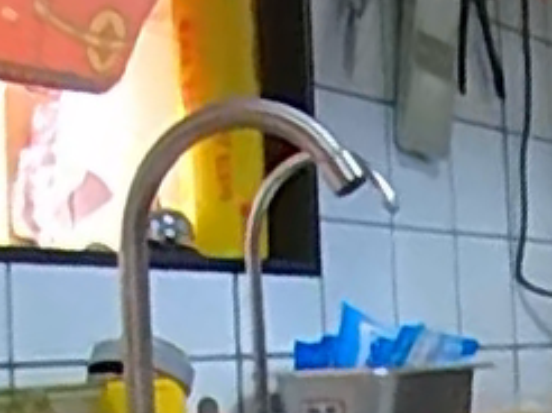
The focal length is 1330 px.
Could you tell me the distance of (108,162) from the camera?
1.468 meters

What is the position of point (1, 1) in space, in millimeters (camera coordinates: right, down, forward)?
(-244, -181, 1201)

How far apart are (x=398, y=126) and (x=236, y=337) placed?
381 millimetres

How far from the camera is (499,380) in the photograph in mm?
1725

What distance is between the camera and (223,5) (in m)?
1.426

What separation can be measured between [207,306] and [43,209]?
1.391 metres

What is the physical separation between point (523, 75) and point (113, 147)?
0.662 meters

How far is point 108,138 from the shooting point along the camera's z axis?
147.8cm

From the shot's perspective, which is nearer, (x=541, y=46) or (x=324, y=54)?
(x=324, y=54)

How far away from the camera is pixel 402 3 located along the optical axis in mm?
1632

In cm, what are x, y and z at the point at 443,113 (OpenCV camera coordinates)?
(20.9, -11.6, 167.0)

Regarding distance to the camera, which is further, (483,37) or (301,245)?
(483,37)

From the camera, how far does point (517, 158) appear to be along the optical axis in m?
1.837

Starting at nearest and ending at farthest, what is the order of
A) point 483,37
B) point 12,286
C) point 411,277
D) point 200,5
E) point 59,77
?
point 12,286, point 59,77, point 200,5, point 411,277, point 483,37

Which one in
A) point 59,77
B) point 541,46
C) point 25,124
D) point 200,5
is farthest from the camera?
point 25,124

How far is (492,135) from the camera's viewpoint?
1790mm

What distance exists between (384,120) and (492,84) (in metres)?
0.292

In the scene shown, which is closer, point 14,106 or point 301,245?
point 301,245

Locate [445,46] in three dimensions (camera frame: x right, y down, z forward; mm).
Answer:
(211, -199, 1672)

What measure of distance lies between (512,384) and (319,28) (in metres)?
0.556

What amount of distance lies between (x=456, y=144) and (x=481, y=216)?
11.0 centimetres

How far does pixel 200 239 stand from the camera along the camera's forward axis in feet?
4.443

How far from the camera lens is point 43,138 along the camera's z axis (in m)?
2.754
